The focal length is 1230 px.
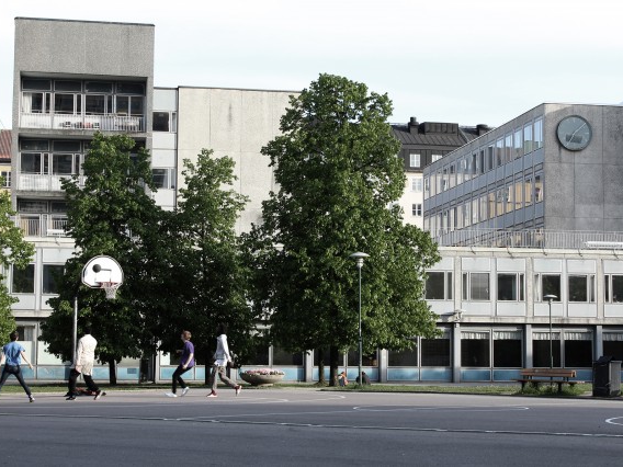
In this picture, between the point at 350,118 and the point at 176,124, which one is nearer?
the point at 350,118

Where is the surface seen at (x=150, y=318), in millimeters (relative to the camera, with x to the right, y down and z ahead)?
(-6055, 3203, 46287)

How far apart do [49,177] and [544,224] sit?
2787 centimetres

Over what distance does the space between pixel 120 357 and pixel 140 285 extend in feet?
9.46

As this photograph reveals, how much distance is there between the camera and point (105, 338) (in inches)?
1747

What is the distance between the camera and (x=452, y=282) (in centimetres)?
6314

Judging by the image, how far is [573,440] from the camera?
15251 mm

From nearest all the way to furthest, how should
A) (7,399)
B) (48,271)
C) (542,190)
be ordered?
(7,399) < (48,271) < (542,190)

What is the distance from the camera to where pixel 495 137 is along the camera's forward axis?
7918 centimetres

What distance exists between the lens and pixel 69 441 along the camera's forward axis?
14.4 m

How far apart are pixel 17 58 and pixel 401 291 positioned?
29.0m

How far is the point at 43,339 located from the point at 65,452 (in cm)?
3316

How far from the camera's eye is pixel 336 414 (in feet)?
69.6

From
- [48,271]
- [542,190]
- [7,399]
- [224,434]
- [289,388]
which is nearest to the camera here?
[224,434]

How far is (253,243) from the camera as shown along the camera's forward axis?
47.6m

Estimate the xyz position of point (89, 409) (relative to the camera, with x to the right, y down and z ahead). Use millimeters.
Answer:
(-4091, 3243, 22617)

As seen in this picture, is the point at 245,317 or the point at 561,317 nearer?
the point at 245,317

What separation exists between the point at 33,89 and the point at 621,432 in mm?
54442

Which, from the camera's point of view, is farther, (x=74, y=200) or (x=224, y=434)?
(x=74, y=200)

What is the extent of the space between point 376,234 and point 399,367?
1812 centimetres

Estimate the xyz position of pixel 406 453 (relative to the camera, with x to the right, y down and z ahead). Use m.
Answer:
(1.02, 2.37, 13.26)

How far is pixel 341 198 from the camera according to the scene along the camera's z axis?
151ft

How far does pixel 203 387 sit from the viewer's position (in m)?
43.4
